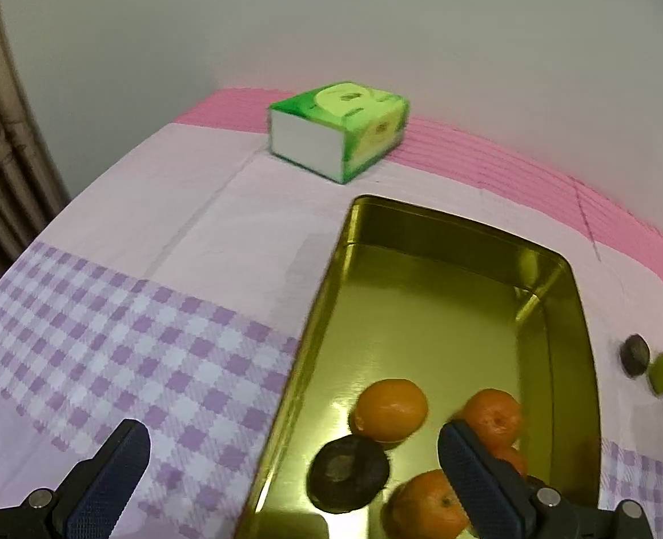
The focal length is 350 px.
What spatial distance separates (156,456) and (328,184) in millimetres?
272

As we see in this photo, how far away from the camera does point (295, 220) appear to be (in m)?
0.293

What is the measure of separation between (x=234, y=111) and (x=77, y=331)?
1.206 ft

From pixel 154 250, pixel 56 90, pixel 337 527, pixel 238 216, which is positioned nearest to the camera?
pixel 337 527

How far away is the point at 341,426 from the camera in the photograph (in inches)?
7.09

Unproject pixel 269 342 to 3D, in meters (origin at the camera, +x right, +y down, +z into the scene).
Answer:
(-0.038, 0.045, 0.213)

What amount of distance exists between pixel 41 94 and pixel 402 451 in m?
1.058

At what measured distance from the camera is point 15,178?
0.663 metres

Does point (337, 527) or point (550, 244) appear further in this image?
point (550, 244)

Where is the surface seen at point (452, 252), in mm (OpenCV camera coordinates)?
(93, -15, 259)

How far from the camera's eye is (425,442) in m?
0.177

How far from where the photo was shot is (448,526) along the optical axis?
0.122m

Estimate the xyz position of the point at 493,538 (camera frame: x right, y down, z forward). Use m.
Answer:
(0.043, 0.064, 0.062)

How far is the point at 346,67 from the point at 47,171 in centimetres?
92.1

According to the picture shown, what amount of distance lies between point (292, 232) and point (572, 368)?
23.2 cm

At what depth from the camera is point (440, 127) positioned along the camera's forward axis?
0.454 m

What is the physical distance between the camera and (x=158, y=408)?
0.572 ft

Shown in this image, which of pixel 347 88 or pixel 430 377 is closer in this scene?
pixel 430 377

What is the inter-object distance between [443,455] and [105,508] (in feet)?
0.341

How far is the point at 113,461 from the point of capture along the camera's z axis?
2.72 inches

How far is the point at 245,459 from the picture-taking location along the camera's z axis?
0.539 feet

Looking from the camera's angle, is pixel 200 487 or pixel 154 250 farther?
pixel 154 250

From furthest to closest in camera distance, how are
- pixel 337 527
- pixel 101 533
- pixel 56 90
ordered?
1. pixel 56 90
2. pixel 337 527
3. pixel 101 533
